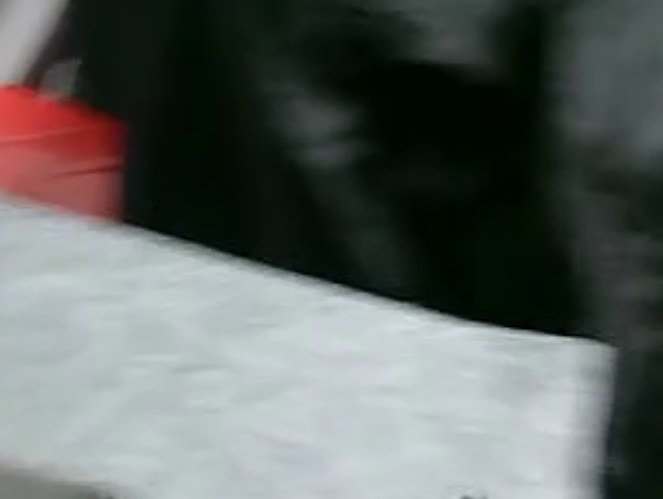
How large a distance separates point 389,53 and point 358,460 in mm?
201

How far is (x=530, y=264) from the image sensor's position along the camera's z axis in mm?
516

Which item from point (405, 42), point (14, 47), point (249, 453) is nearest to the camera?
point (249, 453)

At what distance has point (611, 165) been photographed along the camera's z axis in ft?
1.573

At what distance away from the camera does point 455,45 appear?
45.9 cm

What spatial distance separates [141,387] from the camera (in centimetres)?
35.1

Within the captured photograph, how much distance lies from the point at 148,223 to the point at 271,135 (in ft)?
0.427

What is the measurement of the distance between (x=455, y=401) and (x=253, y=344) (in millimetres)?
77

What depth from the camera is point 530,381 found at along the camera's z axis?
1.249ft

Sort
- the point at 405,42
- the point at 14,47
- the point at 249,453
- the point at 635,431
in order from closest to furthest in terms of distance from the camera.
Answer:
the point at 249,453 < the point at 405,42 < the point at 635,431 < the point at 14,47

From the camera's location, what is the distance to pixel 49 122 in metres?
0.903

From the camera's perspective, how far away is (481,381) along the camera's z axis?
37.7cm

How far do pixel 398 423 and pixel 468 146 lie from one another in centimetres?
18.3

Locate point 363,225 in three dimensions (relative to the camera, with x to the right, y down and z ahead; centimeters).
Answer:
(1.6, -1.2, 51.8)

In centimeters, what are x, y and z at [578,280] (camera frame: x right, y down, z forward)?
(11.9, 1.6, 50.4)

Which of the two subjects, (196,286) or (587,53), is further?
(587,53)

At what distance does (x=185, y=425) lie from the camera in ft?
1.131

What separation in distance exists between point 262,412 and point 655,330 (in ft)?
0.835

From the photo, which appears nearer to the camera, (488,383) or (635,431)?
(488,383)

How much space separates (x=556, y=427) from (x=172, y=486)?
14.2cm

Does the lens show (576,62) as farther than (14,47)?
No

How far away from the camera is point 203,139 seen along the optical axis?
0.552 metres

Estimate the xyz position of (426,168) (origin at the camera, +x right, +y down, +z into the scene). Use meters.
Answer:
(0.047, -0.040, 0.513)
